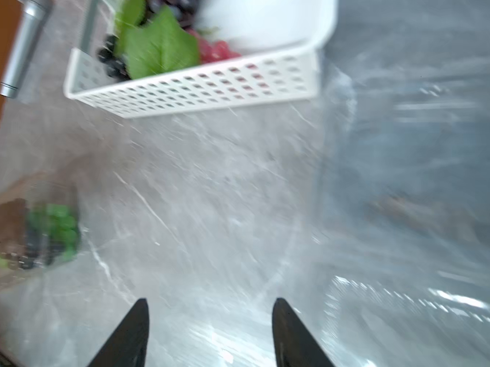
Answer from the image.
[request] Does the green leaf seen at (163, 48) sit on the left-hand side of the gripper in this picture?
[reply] Yep
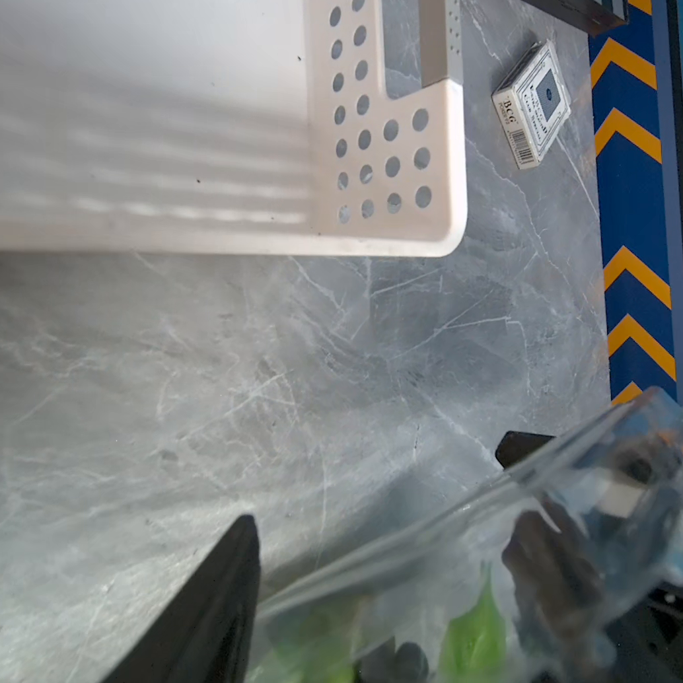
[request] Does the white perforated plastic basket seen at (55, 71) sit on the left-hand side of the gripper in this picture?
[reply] Yep
